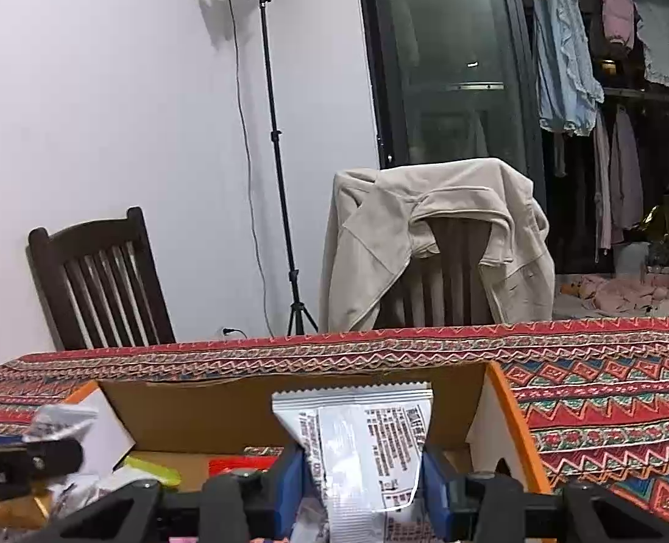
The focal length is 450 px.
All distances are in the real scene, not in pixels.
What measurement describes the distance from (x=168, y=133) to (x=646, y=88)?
2985 millimetres

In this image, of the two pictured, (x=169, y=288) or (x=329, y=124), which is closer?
(x=169, y=288)

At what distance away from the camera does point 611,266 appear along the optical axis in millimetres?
3056

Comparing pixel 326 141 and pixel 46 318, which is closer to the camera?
pixel 46 318

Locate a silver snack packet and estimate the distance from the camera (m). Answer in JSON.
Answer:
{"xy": [368, 469], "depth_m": 0.115}

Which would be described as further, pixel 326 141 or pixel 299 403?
pixel 326 141

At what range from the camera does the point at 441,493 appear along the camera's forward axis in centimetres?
9.2

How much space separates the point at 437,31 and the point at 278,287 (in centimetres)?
131.9

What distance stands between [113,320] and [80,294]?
0.123 metres

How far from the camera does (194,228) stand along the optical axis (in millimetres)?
1439

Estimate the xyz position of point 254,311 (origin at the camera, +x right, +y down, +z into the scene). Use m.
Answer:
(-0.315, 0.155, 1.763)

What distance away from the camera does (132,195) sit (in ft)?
3.767

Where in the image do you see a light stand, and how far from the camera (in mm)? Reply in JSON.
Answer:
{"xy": [278, 151], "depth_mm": 1722}

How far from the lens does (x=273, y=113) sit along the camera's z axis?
1.708 m

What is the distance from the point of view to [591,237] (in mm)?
2856

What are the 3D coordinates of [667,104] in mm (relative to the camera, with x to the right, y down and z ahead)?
(2568, -1476, 2714)

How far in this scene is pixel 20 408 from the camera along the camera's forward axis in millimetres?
478

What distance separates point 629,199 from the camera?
2.707 meters

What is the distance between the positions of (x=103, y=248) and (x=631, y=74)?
3.097 m
